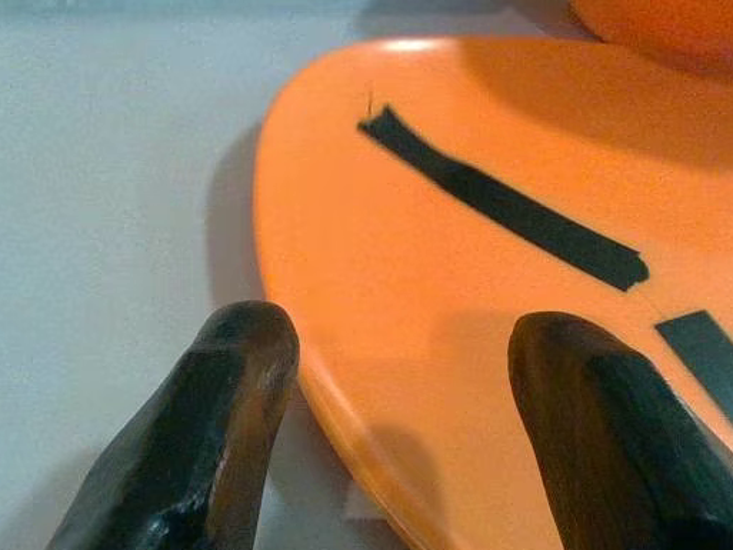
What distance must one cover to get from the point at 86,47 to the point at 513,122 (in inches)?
6.24

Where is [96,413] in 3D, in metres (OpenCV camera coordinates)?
(-0.059, 0.031, 0.127)

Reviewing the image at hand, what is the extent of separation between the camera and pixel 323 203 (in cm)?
16.1

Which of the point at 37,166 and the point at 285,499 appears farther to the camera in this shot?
the point at 37,166

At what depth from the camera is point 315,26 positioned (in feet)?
0.75

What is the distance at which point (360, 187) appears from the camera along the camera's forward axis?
168 millimetres

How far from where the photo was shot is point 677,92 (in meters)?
0.22

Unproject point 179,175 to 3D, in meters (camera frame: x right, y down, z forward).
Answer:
(-0.056, -0.030, 0.172)

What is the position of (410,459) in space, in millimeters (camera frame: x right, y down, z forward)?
(8, 35, 112)

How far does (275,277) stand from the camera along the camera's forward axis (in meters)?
0.14

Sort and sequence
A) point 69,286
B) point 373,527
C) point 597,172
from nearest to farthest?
1. point 373,527
2. point 69,286
3. point 597,172

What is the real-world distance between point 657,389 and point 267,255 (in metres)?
0.10

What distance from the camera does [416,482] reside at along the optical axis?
109 mm

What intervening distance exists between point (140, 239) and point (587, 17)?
19.5cm

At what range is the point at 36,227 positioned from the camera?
15.7 centimetres

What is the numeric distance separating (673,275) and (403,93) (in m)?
0.10

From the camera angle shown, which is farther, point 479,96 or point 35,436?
point 479,96

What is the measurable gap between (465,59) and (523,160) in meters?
0.05

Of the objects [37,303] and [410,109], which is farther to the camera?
[410,109]

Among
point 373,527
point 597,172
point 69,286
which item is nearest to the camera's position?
point 373,527

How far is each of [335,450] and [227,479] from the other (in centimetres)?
5.5

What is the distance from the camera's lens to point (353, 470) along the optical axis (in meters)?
0.11

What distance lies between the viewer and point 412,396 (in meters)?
0.12
